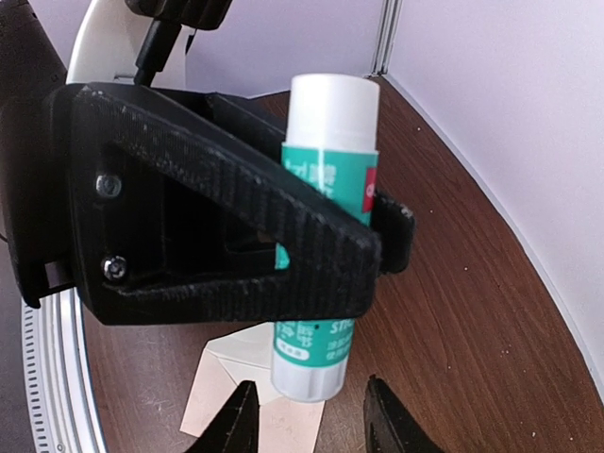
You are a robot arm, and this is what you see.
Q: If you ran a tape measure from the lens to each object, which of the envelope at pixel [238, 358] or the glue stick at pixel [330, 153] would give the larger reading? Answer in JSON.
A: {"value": "the envelope"}
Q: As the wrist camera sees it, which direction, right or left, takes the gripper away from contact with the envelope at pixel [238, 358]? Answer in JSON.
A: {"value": "right"}
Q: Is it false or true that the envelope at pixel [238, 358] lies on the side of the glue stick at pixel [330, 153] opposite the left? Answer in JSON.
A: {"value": "false"}
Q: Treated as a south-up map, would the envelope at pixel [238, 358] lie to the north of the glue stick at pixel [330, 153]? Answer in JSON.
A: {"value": "yes"}
